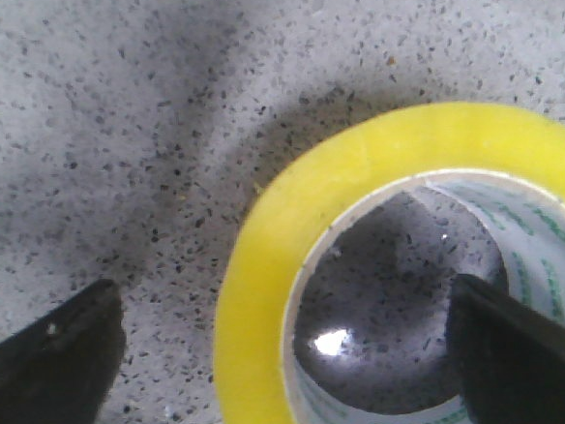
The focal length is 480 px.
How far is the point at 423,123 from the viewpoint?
105 mm

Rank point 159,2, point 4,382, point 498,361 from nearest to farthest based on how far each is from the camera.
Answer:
point 4,382, point 498,361, point 159,2

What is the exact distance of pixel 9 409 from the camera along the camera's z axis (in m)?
0.070

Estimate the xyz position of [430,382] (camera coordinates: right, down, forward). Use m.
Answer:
(0.047, 0.055, 0.155)

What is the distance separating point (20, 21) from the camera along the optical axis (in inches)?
5.51

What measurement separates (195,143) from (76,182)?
37 mm

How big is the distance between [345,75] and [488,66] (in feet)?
0.148

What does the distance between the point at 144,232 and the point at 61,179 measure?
0.029 m

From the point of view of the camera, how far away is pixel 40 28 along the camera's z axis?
0.460 feet

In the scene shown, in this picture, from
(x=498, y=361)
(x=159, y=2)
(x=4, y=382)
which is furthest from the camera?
(x=159, y=2)

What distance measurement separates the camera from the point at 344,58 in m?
0.147

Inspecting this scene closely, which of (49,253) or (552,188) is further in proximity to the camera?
(49,253)

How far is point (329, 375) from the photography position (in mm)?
153

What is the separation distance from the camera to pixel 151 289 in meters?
0.148

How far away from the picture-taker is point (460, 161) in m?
0.105

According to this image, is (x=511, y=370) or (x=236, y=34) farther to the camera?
(x=236, y=34)

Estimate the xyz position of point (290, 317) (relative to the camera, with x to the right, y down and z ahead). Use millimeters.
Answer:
(2, 23, 107)

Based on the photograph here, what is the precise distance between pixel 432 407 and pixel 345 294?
4.6cm

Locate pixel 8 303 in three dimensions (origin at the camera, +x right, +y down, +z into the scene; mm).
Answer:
(-83, 27, 146)

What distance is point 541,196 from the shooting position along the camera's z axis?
10.6 centimetres

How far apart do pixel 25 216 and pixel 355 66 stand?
0.110 m

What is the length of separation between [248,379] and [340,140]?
0.057 m

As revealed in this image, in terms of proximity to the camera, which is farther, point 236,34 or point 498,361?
point 236,34
